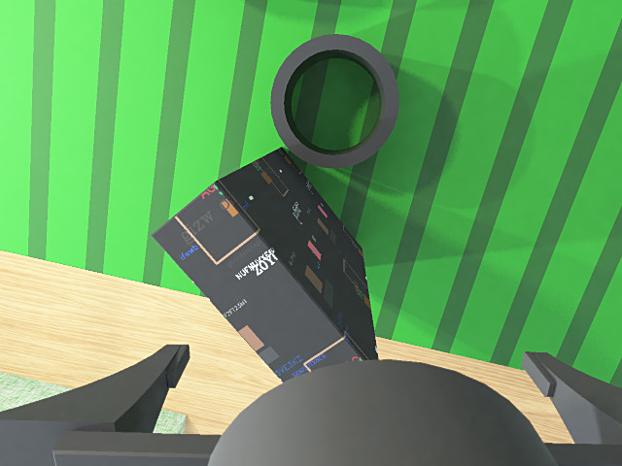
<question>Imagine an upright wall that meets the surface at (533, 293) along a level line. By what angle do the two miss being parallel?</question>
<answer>90°</answer>
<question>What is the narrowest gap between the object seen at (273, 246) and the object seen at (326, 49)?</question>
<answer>1.0 centimetres</answer>
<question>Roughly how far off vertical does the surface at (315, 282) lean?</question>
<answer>0°</answer>
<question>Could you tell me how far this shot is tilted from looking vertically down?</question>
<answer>16°</answer>
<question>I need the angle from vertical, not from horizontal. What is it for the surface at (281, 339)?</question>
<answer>90°</answer>
